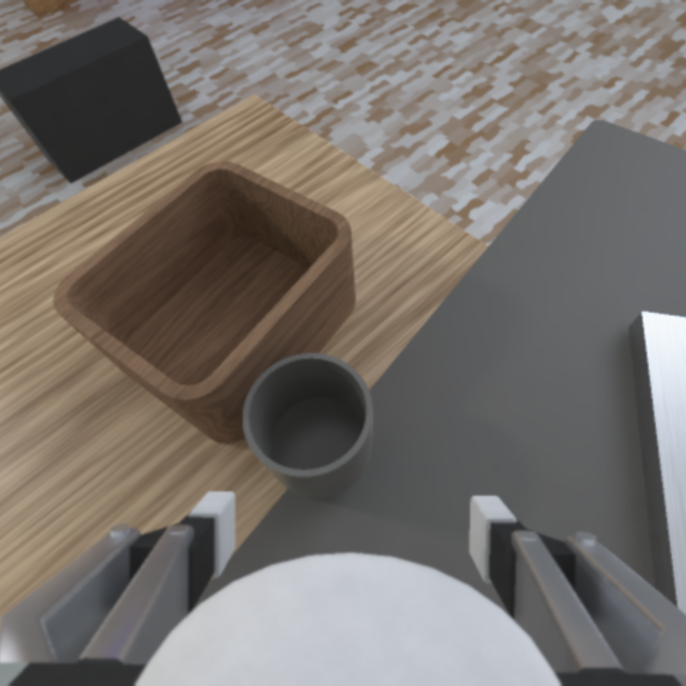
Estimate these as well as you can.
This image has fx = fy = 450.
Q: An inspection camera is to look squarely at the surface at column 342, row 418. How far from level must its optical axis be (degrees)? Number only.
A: 90
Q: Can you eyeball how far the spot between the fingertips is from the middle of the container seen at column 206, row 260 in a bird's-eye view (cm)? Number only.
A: 13.7
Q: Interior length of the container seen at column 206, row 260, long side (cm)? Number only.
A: 10.7
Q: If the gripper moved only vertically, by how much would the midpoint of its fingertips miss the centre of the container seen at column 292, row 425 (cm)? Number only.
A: 5.0
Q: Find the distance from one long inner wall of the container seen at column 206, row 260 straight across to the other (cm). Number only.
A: 8.8
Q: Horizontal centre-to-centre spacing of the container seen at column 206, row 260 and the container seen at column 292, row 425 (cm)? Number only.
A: 8.8
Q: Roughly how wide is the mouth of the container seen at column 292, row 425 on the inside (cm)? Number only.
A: 4.9
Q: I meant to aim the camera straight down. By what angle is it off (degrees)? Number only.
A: 30
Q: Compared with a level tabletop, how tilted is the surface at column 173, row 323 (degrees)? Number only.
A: 0
